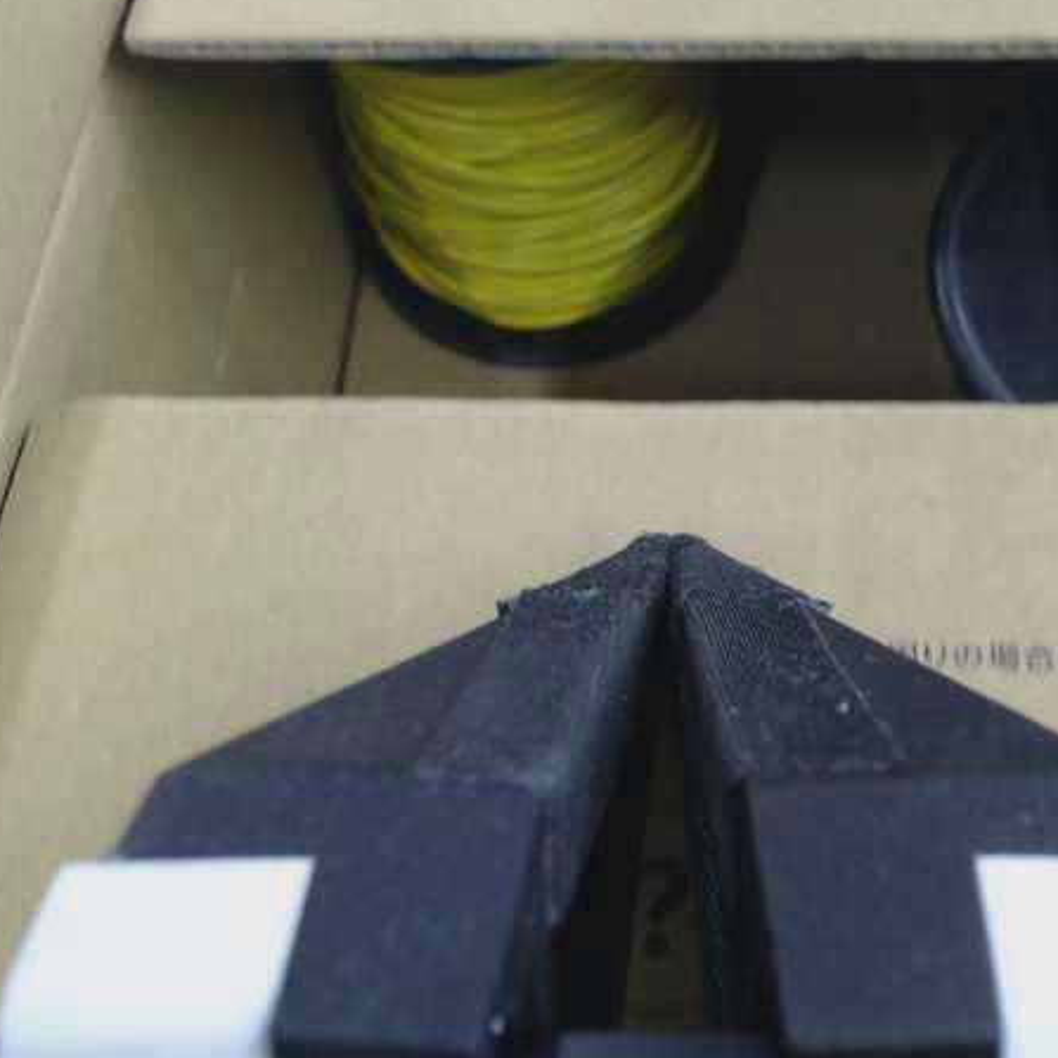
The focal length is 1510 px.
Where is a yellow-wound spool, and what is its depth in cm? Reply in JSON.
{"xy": [533, 190], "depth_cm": 24.4}
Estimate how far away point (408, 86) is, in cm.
22.3
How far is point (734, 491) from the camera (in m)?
0.15
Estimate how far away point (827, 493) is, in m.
0.15
